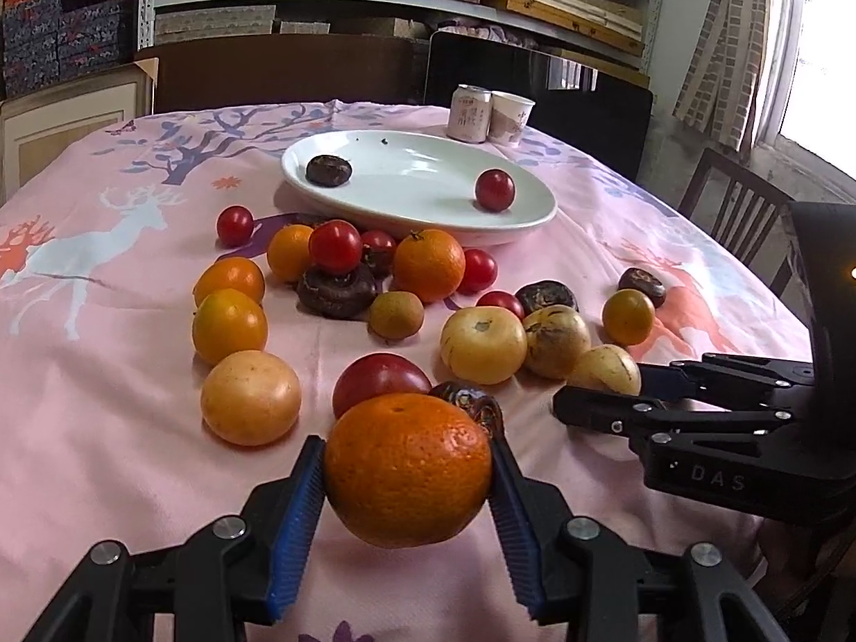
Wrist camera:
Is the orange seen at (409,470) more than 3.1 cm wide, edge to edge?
Yes.

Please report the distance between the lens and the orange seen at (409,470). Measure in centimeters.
9.8 cm.

